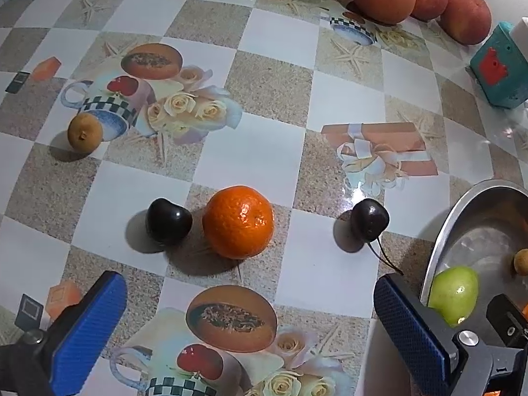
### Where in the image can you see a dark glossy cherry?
(167, 222)

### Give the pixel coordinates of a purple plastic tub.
not in view

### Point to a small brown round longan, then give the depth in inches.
(85, 132), 7 in

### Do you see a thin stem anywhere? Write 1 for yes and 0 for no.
1

